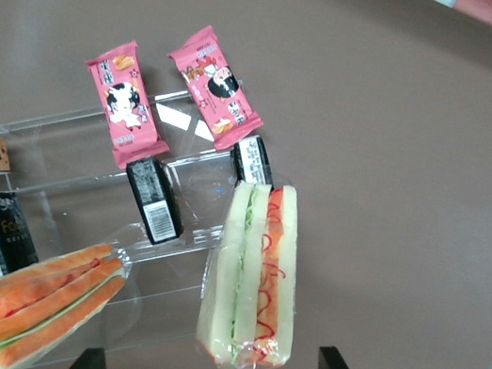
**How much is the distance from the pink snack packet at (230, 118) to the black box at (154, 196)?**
Close to 13.0 cm.

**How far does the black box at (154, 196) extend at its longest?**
I'd guess 7.2 cm.

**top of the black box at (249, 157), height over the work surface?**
Its top is 14.4 cm up.

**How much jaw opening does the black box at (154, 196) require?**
My estimate is 3.2 cm.

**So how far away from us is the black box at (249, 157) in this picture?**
The black box at (249, 157) sits about 30.8 cm away.

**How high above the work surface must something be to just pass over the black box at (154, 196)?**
It reaches 14.4 cm.

